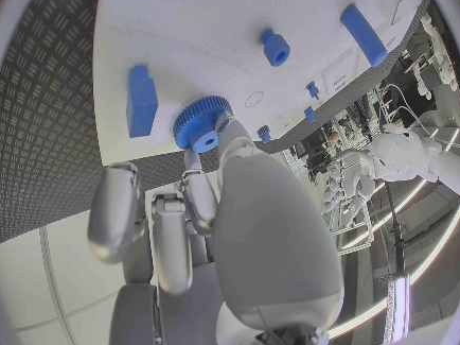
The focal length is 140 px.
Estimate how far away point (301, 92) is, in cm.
19.3
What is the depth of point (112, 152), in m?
0.110
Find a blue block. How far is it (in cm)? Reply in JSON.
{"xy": [142, 100], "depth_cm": 5.6}
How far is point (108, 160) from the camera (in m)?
0.116
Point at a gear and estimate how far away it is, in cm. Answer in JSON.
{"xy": [202, 124], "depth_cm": 12.4}
